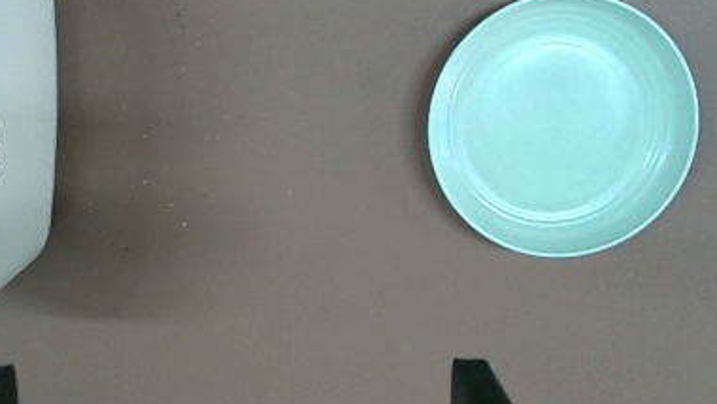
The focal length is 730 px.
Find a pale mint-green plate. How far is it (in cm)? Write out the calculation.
Position in the image: (566, 99)
Edge pixels: (429, 124), (699, 124)
Size in pixels = 699 - 429 = 270 px
Real size ≈ 19.9 cm
Depth = focal length · real size / size in pixels = 730 · 19.9 / 270 = 53.8 cm
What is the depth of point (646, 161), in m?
0.549
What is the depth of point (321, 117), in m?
0.566
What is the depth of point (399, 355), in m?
0.587
